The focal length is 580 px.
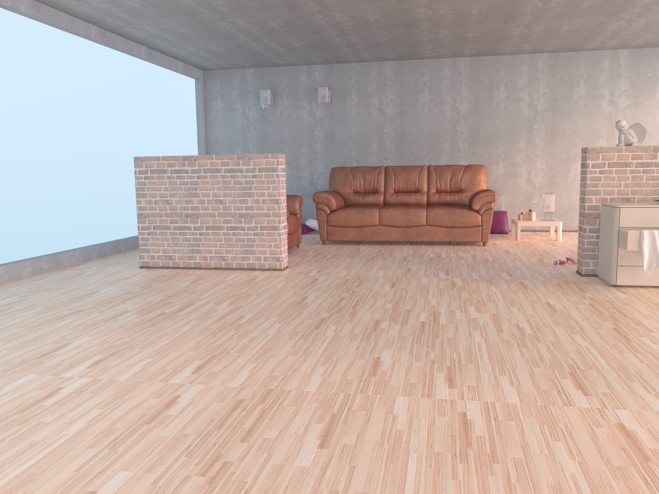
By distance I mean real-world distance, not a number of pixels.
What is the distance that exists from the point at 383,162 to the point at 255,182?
375 cm

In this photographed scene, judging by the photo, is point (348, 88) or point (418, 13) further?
point (348, 88)

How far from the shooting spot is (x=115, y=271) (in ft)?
17.8

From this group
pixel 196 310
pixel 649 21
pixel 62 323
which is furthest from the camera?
pixel 649 21

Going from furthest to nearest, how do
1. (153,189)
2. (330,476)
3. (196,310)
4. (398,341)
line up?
(153,189)
(196,310)
(398,341)
(330,476)

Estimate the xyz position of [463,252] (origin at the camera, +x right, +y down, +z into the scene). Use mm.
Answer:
(1444, 64, 6293)

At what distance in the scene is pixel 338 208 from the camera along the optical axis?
7260 millimetres

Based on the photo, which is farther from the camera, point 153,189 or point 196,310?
point 153,189

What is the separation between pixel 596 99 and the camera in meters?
7.96

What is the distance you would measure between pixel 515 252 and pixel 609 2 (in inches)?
102

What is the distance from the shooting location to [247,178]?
525 centimetres

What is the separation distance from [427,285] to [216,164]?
7.23 feet

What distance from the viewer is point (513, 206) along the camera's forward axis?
329 inches

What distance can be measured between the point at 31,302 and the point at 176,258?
5.08 feet

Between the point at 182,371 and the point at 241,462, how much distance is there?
3.04 feet

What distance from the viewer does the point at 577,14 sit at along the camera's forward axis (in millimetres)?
6014

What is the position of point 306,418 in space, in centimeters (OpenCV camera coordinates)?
(-8, 62, 211)

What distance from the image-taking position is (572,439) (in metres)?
1.91

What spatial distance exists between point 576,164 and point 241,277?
17.8 feet

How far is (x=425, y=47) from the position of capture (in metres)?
7.53

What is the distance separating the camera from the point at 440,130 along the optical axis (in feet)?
27.6

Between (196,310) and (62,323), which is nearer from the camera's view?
(62,323)

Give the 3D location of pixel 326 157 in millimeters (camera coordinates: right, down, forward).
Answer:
(-44, -1345, 8772)
